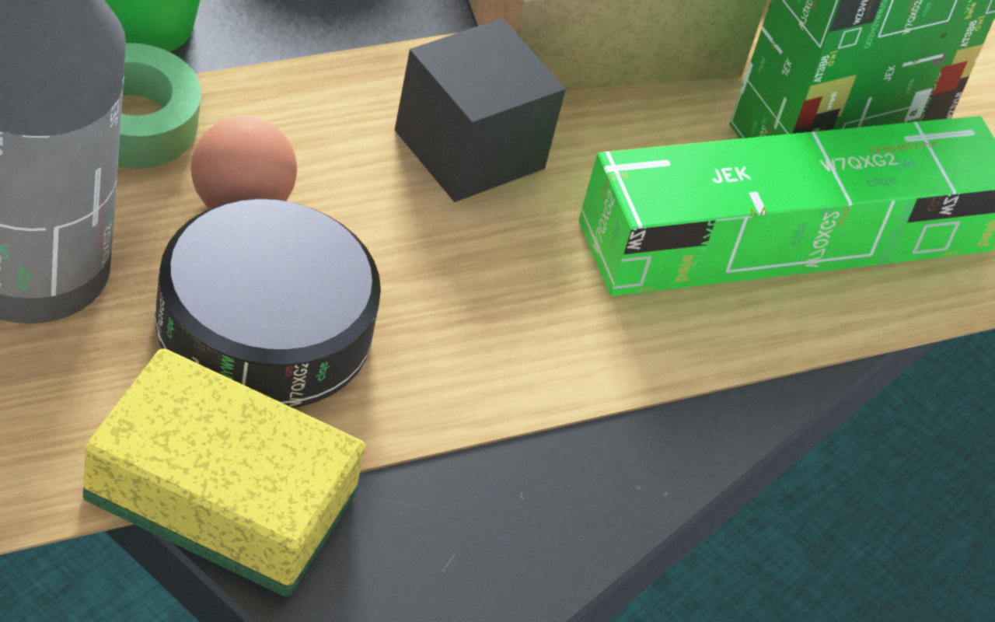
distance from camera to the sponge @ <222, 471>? 32.9 inches.
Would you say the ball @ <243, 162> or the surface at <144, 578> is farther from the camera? The surface at <144, 578>.
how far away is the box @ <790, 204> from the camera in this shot 37.8 inches.
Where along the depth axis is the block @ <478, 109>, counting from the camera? 37.7 inches.
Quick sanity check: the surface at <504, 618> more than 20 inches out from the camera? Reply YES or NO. YES.
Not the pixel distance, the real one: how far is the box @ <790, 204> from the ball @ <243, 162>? 8.8 inches.
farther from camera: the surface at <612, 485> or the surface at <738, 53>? The surface at <738, 53>.
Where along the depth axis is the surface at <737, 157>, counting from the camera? 38.3 inches.
